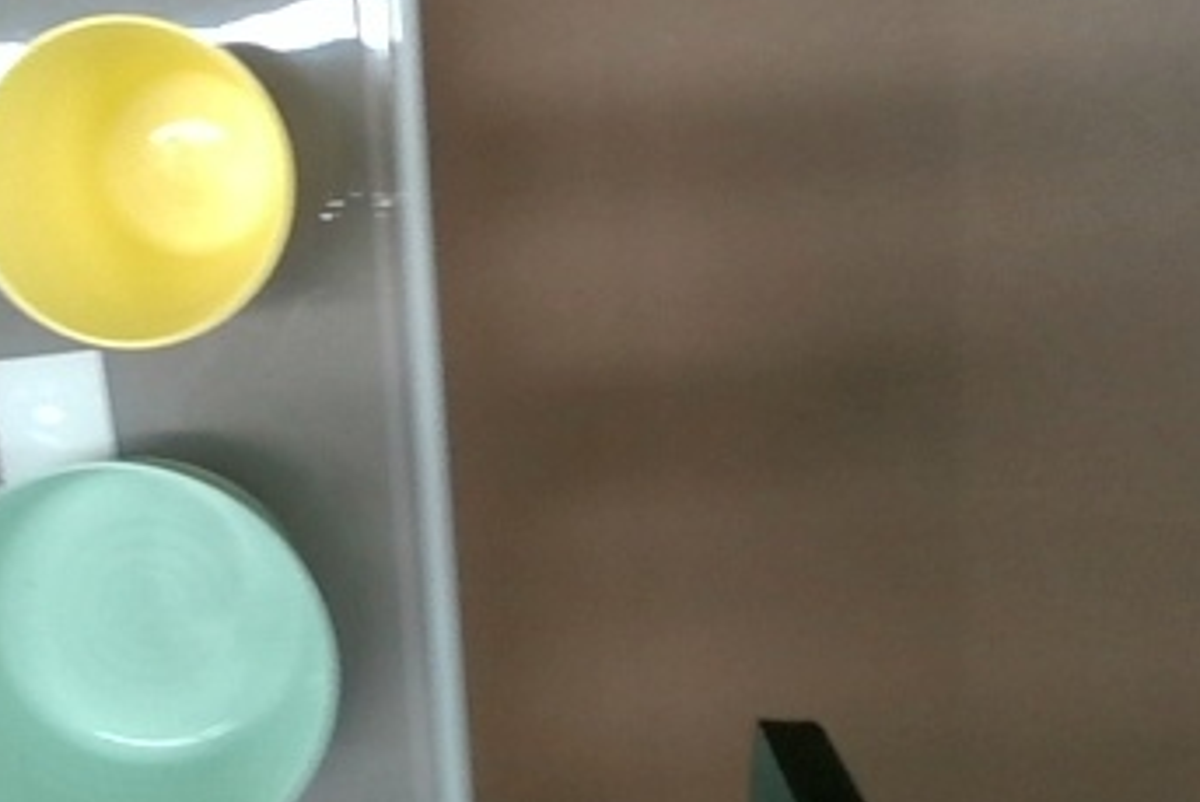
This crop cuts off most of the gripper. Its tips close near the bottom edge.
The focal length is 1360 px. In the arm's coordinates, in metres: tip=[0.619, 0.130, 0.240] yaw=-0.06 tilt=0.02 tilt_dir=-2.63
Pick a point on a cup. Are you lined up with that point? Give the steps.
Cup: pixel (117, 632)
Going straight down, the gripper lands at: (420, 410)
Gap right in the image: about -0.094 m
Gap up in the image: about -0.068 m
Image right, in the arm's axes = (cos(yaw), sin(yaw)) = (cos(-0.06), sin(-0.06)) = (0.998, -0.060)
Image up, in the arm's axes = (-sin(yaw), cos(yaw)) = (0.060, 0.998)
Move = gap right * image right + gap up * image up = -0.094 * (0.998, -0.060) + (-0.068) * (0.060, 0.998) = (-0.098, -0.062) m
New position = tip + move = (0.619, 0.130) + (-0.098, -0.062) = (0.521, 0.068) m
Length of the move = sqrt((-0.098)^2 + (-0.062)^2) = 0.116 m
Lined up (within 0.02 m)? 0.116 >= 0.02, so no
